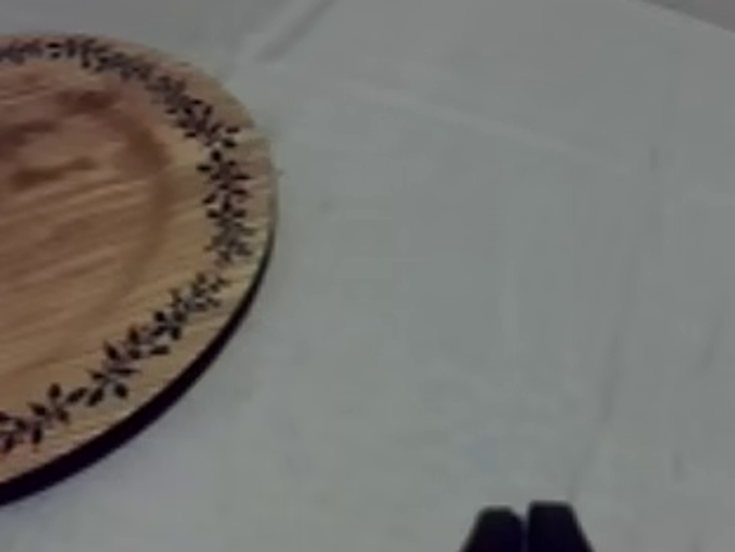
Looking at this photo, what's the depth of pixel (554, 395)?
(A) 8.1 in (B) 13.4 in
(B)
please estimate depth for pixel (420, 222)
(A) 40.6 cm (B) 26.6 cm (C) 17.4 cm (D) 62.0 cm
(A)
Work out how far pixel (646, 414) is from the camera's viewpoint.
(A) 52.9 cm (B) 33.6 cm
(B)
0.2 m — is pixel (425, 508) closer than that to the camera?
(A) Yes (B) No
(B)
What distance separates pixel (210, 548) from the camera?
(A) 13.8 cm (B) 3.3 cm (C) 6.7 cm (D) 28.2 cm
(D)
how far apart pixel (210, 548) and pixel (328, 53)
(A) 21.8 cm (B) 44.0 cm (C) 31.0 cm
(C)
